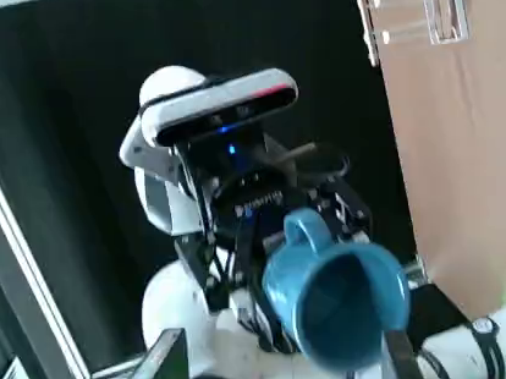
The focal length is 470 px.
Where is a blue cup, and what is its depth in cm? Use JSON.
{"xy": [319, 301], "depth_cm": 24.0}
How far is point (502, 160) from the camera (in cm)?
90.7
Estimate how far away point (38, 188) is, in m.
1.392
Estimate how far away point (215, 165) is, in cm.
30.3
